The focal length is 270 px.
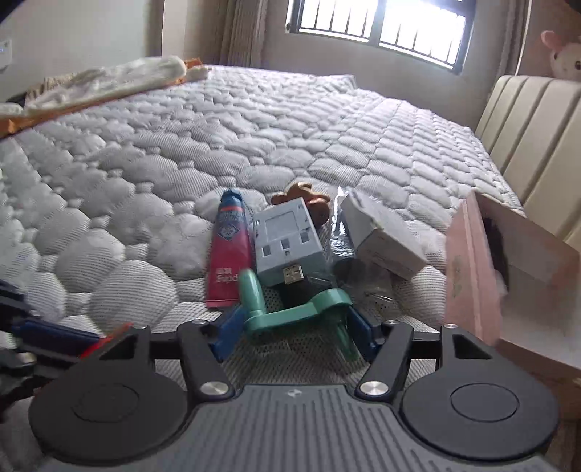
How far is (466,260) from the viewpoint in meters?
0.195

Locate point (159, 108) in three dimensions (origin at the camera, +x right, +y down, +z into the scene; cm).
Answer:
(-32.9, -33.2, 53.6)

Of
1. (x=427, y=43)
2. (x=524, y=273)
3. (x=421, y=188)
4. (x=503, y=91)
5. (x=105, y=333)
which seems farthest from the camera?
(x=427, y=43)

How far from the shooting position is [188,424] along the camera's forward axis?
42 mm

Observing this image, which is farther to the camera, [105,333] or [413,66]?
[413,66]

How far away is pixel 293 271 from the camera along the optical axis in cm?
18.6

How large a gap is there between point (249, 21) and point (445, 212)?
2.277 m

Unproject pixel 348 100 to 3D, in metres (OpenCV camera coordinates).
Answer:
(0.171, -0.472, 0.781)

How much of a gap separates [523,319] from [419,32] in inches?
83.63

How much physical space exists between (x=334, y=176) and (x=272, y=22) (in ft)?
7.314

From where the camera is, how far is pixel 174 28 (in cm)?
133.2

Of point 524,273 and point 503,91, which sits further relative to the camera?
point 503,91

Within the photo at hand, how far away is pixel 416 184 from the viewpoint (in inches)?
14.93

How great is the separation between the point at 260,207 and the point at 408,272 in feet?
0.517

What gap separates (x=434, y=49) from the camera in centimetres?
140.2

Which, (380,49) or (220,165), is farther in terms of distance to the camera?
(380,49)

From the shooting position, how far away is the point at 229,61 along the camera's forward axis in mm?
1902

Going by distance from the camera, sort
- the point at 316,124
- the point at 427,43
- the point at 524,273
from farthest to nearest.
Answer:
the point at 427,43 > the point at 316,124 > the point at 524,273

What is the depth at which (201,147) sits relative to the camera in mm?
370

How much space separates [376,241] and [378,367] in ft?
0.459

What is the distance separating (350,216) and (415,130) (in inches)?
23.39

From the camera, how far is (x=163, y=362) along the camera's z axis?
5.25 inches

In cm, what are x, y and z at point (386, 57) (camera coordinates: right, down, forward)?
(67.4, -138.7, 156.9)
